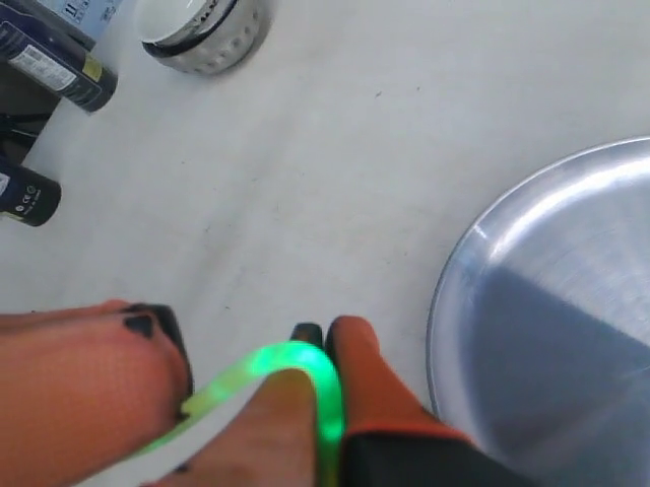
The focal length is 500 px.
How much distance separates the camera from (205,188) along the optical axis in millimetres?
487

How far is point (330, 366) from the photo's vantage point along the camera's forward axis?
96mm

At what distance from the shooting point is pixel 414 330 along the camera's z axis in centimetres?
33.4

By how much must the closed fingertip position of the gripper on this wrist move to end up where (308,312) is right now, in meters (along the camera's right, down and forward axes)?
(-0.013, 0.034, 0.259)

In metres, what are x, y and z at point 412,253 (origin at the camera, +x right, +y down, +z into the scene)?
(0.064, 0.021, 0.355)

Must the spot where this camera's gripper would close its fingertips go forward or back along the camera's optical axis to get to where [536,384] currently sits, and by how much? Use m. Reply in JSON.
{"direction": "forward", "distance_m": 0.167}

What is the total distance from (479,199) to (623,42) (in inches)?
5.66

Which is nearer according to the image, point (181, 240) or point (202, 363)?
point (202, 363)

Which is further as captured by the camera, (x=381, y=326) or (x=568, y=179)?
(x=381, y=326)

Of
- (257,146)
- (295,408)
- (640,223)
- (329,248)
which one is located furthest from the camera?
(257,146)

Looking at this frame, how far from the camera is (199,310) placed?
0.435 m

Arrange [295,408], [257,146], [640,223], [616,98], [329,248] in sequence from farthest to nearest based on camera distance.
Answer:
[257,146]
[329,248]
[616,98]
[640,223]
[295,408]

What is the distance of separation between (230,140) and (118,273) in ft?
0.573

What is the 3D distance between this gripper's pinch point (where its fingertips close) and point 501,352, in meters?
0.214

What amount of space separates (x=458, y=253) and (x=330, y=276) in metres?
0.102

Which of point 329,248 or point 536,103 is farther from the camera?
point 329,248

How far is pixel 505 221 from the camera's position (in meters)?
0.319

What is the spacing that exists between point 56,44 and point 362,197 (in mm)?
425

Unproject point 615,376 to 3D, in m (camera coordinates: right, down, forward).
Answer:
(0.157, 0.082, 0.271)

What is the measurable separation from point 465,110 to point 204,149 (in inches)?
10.35

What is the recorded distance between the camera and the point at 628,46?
340 millimetres

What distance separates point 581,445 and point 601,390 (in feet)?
0.103

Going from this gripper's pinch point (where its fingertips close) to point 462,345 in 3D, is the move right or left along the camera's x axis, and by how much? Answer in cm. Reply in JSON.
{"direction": "right", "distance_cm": 8.4}

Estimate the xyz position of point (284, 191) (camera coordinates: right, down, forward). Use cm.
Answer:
(-3.3, -2.8, 43.5)

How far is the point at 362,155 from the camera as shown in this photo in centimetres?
40.8

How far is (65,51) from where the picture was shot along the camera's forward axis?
1.929 feet

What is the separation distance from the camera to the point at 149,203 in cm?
52.1
